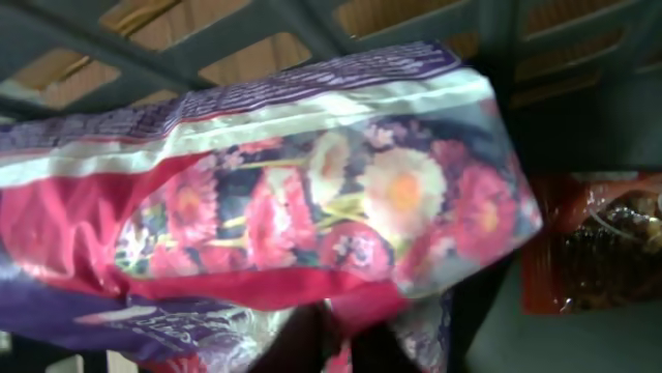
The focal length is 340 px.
> If the two objects switched spots, which would shift right in the camera's view, the flowery packet seen at (341, 197) or the orange-red packet seen at (595, 249)?
The flowery packet.
> To make the orange-red packet seen at (595, 249) as far from the camera as the flowery packet seen at (341, 197), which way would the orange-red packet seen at (595, 249) need to move, toward the camera or away from the camera?
Toward the camera.
> If the image were mirrored left-to-right, which side would the orange-red packet seen at (595, 249) be on relative to the flowery packet seen at (341, 197), left or right?
Left.
